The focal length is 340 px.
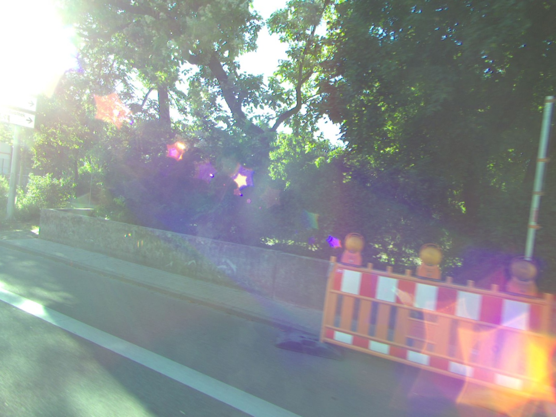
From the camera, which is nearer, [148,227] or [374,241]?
[374,241]

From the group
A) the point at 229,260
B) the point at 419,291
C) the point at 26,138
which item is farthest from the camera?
the point at 26,138

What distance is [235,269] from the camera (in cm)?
618

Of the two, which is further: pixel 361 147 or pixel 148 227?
pixel 148 227

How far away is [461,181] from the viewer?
8196mm

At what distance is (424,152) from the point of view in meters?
6.98

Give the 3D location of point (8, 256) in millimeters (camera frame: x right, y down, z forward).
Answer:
(-5687, 978, 7108)

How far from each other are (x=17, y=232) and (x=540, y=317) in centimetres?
1183

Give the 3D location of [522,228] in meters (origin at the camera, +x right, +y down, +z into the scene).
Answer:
(3.90, 0.31, 5.55)

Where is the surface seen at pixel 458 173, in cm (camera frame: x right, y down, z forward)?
(359, -67, 692)

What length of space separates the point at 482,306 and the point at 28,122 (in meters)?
14.0

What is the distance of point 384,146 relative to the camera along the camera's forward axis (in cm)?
708

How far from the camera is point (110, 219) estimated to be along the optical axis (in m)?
9.26

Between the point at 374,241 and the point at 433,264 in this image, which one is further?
the point at 433,264

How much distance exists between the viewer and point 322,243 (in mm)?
7280

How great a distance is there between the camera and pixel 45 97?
51.5 ft

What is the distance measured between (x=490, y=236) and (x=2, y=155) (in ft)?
269

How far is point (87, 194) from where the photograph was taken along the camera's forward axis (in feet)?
103

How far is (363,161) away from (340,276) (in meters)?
3.15

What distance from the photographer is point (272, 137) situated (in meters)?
8.63

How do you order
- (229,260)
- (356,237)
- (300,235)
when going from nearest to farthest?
(229,260), (356,237), (300,235)

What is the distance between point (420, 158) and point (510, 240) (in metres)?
2.14

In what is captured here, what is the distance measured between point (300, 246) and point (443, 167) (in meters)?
3.29
